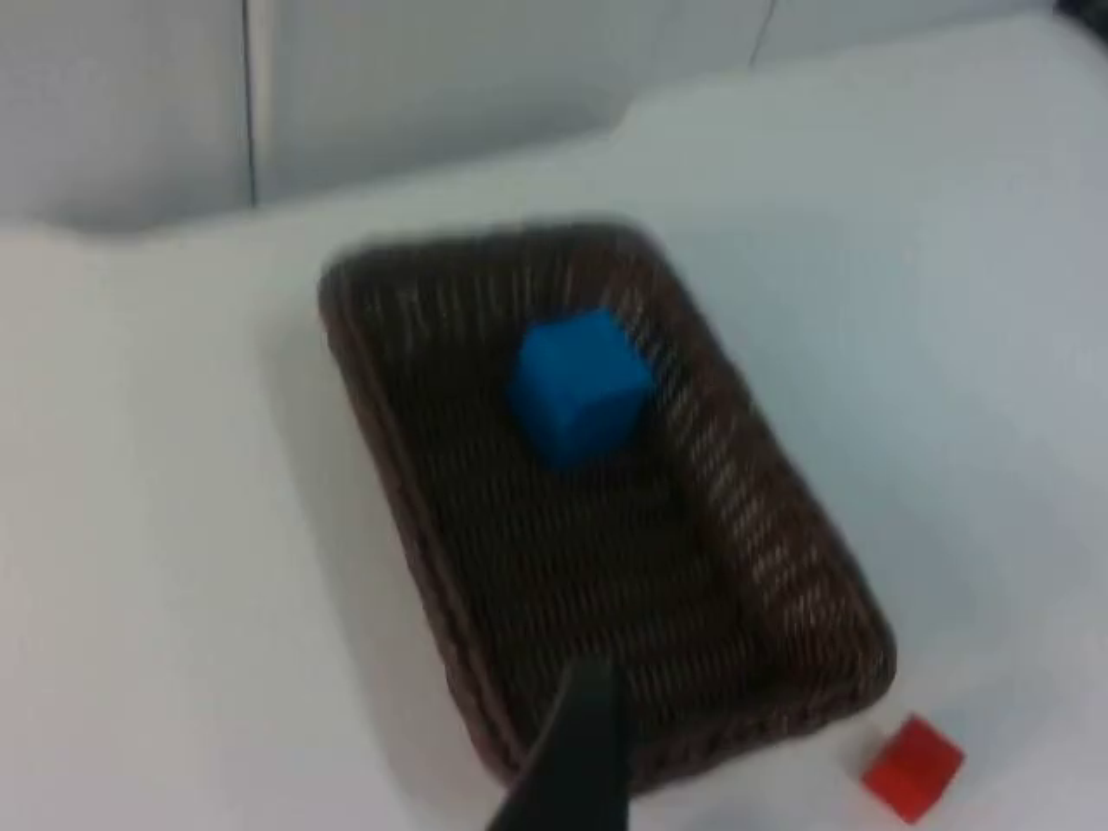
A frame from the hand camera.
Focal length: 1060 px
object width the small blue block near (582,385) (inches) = 3
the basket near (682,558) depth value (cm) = 53
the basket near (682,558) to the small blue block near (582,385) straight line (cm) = 10
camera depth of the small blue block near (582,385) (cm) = 51
